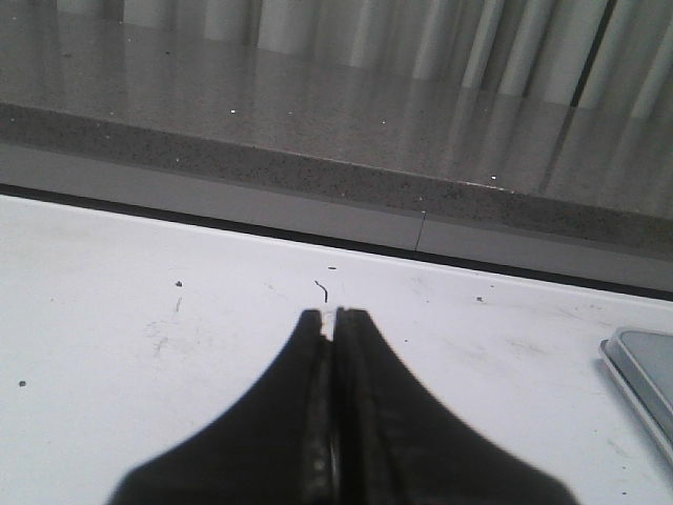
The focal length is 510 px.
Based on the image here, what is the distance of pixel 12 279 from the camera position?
0.410 m

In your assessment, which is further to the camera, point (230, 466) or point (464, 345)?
point (464, 345)

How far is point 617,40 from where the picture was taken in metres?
1.065

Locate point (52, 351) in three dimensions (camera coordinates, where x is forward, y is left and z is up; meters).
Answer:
(0.348, 0.191, -0.082)

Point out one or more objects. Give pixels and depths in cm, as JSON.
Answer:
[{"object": "scale", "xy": [644, 369], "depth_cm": 38.0}]

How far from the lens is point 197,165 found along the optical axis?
51.9 centimetres

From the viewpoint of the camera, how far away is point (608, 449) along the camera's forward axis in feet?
1.158

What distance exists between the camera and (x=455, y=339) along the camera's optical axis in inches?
17.27

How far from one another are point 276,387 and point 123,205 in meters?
0.514

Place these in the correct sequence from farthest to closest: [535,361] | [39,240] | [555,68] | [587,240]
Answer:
1. [555,68]
2. [587,240]
3. [39,240]
4. [535,361]

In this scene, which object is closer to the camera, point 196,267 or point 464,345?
point 464,345

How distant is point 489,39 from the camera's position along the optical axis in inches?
42.03

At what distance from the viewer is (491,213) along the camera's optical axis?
1.736 feet

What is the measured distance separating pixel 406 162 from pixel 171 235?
0.251 m

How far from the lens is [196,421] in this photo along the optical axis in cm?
31.7

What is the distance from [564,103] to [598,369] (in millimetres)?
832

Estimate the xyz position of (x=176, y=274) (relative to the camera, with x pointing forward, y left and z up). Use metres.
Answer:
(0.456, 0.142, -0.040)
